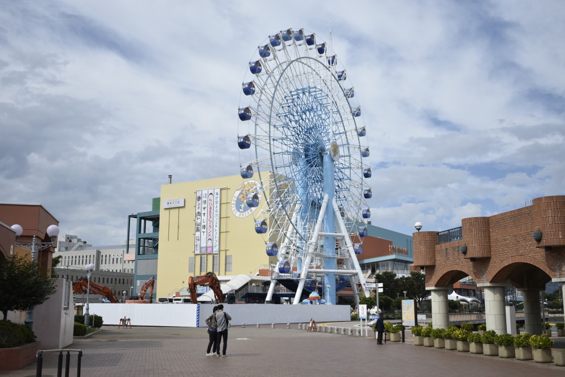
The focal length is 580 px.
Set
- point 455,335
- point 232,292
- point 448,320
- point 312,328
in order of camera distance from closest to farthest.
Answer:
point 455,335 < point 448,320 < point 312,328 < point 232,292

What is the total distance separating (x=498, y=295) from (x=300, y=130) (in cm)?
3461

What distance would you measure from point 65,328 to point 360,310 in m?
17.2

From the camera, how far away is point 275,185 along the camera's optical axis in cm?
5266

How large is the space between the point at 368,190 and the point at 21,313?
143 feet

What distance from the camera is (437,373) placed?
1636cm

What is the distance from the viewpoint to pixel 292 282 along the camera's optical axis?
216ft

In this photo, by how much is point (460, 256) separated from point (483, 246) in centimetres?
249

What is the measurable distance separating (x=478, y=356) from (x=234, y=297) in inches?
1894

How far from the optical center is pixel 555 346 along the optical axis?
84.6 feet

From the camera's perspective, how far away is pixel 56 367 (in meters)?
17.1

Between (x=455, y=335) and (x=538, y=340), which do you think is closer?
(x=538, y=340)

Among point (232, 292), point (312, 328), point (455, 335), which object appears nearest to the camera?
point (455, 335)

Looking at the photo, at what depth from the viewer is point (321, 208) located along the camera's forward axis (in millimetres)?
60062

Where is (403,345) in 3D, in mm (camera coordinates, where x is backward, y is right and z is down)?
(-26594, 5592, 7221)

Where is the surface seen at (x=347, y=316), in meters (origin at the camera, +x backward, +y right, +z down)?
(-56.22, 6.36, 12.51)

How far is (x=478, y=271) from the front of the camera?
2620 cm

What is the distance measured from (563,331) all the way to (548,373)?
68.0 feet

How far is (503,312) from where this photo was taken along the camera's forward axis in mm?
25359

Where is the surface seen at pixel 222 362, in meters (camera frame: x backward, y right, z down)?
(-18.83, -1.95, 5.67)

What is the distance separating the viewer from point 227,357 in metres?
20.3

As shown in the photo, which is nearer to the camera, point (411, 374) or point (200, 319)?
point (411, 374)
